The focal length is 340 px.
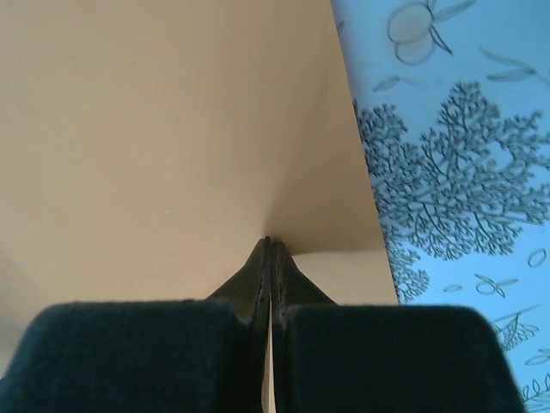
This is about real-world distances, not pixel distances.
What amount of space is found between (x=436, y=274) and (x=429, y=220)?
0.080ft

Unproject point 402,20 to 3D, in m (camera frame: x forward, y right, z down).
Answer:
(0.088, 0.033, -0.049)

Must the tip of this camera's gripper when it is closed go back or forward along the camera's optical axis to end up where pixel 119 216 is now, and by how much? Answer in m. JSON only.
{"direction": "forward", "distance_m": 0.026}

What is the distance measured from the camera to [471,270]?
11.9 cm

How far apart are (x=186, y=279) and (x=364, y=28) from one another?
14.8cm

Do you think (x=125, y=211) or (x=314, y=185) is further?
(x=125, y=211)

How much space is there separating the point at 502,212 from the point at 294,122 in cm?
7.2

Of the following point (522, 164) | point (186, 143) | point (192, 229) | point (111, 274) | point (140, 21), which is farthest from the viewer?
point (111, 274)

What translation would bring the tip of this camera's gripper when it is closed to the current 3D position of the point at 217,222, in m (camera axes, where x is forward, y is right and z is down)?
(0.005, -0.025, -0.011)

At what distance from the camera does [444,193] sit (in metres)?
0.108

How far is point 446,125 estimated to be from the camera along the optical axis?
0.098 m

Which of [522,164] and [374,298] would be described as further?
[374,298]

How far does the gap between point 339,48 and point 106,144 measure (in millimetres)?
111

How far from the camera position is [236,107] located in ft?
0.394

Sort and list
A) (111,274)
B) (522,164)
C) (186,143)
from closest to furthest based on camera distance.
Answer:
(522,164) → (186,143) → (111,274)

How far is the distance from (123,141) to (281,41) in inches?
3.37

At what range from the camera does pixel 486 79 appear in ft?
0.289

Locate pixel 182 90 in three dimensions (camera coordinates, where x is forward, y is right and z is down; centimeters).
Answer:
(12.5, -3.5, -4.2)

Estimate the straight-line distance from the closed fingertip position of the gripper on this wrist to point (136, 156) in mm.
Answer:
74

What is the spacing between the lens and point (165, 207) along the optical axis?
16.1cm

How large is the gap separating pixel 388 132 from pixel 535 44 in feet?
0.131

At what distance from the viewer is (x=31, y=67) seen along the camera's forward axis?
0.144 m

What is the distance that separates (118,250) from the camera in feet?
0.630

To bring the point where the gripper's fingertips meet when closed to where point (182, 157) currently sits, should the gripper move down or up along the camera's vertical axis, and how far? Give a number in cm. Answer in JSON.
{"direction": "up", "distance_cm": 3.9}

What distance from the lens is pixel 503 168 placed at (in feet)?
0.321

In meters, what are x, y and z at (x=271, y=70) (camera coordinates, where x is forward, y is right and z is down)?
(0.109, -0.002, -0.043)

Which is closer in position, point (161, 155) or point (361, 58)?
point (361, 58)
